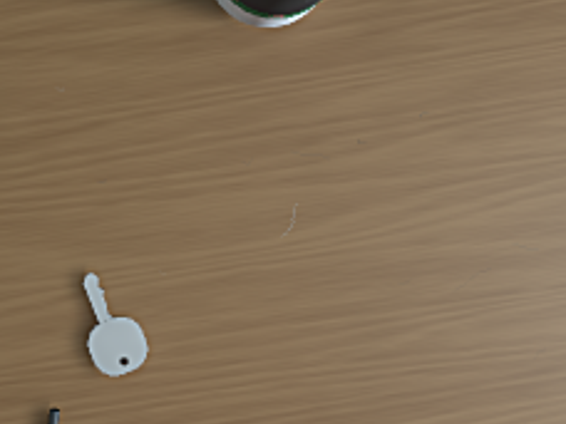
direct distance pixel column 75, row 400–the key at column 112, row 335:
3.5 cm
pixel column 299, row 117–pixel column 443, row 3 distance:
8.1 cm
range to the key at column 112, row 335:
29.6 cm
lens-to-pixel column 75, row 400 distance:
29.6 cm
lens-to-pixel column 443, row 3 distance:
33.5 cm
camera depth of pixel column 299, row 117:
31.9 cm
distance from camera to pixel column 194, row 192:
30.8 cm
